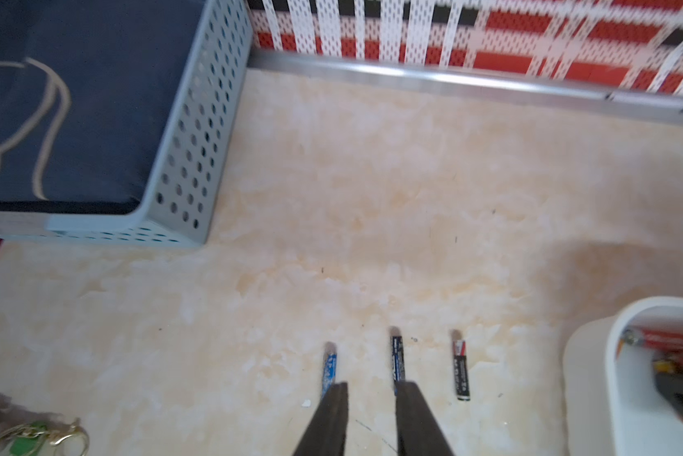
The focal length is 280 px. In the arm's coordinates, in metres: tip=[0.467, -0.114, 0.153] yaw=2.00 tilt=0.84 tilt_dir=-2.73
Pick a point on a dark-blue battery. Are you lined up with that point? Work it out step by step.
Dark-blue battery: pixel (398, 360)
Spot straight below the gripper: (367, 372)
Gap right in the picture ≈ 0.026 m
Gap up in the picture ≈ 0.008 m
Picture right, in the arm's axes = (cos(yaw), sin(yaw)) = (cos(2.00), sin(2.00)) = (-0.416, 0.909)
Picture up, in the arm's axes = (-sin(yaw), cos(yaw)) = (-0.909, -0.416)
Move = gap right × picture right + gap up × picture up = 0.026 × (-0.416, 0.909) + 0.008 × (-0.909, -0.416) = (-0.018, 0.020) m
Target = tip + move = (0.467, -0.114) + (-0.018, 0.020) = (0.449, -0.094) m
Distance to move = √((-0.018)² + 0.020²) = 0.027 m
Lined up (within 0.02 m)? 0.027 ≥ 0.02, so no
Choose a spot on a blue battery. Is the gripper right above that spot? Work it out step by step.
Blue battery: pixel (329, 368)
Spot straight below the gripper: (367, 372)
Gap right in the picture ≈ -0.031 m
Gap up in the picture ≈ 0.003 m
Picture right, in the arm's axes = (cos(yaw), sin(yaw)) = (cos(2.00), sin(2.00)) = (-0.416, 0.909)
Picture up, in the arm's axes = (-sin(yaw), cos(yaw)) = (-0.909, -0.416)
Move = gap right × picture right + gap up × picture up = -0.031 × (-0.416, 0.909) + 0.003 × (-0.909, -0.416) = (0.010, -0.029) m
Target = tip + move = (0.467, -0.114) + (0.010, -0.029) = (0.477, -0.143) m
Distance to move = √(0.010² + (-0.029)²) = 0.031 m
Lined up (within 0.02 m)? 0.031 ≥ 0.02, so no
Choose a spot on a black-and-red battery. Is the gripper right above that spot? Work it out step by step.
Black-and-red battery: pixel (461, 368)
Spot straight below the gripper: (367, 372)
Gap right in the picture ≈ 0.077 m
Gap up in the picture ≈ 0.002 m
Picture right, in the arm's axes = (cos(yaw), sin(yaw)) = (cos(2.00), sin(2.00)) = (-0.416, 0.909)
Picture up, in the arm's axes = (-sin(yaw), cos(yaw)) = (-0.909, -0.416)
Move = gap right × picture right + gap up × picture up = 0.077 × (-0.416, 0.909) + 0.002 × (-0.909, -0.416) = (-0.034, 0.069) m
Target = tip + move = (0.467, -0.114) + (-0.034, 0.069) = (0.433, -0.045) m
Distance to move = √((-0.034)² + 0.069²) = 0.077 m
Lined up (within 0.02 m)? 0.077 ≥ 0.02, so no
